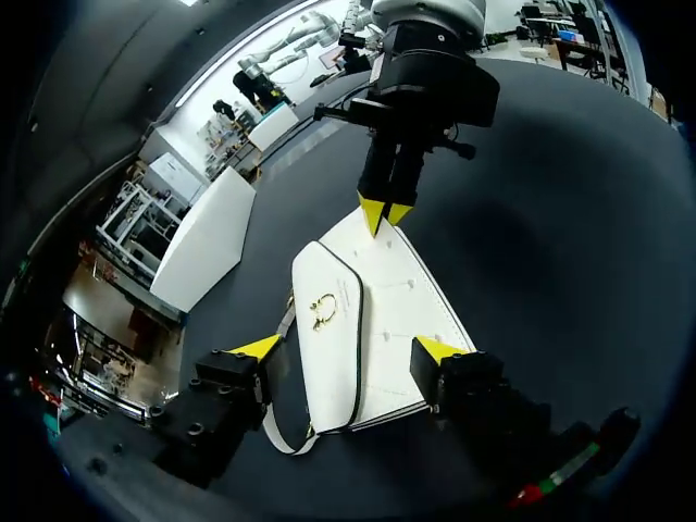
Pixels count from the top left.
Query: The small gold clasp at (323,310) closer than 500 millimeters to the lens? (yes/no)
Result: Yes.
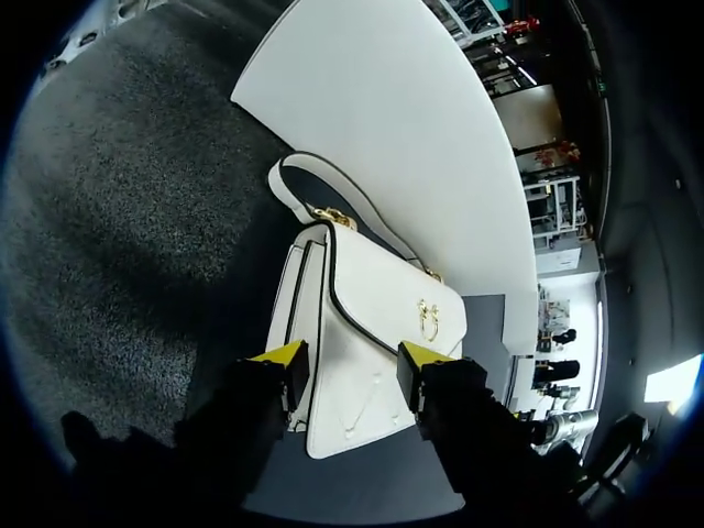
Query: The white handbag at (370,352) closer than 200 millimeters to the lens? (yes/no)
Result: Yes.
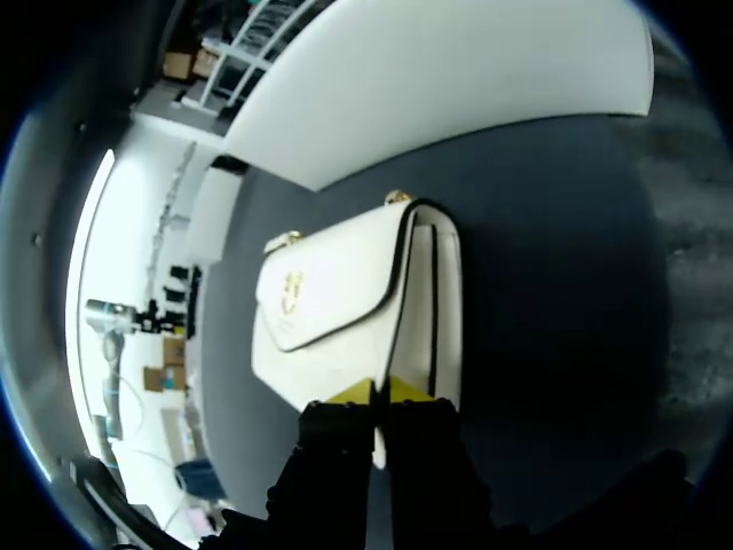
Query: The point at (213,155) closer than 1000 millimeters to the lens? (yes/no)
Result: No.
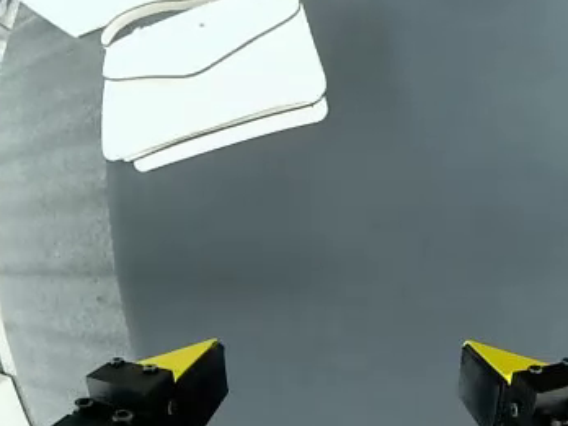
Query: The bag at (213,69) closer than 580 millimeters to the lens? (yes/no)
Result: Yes.
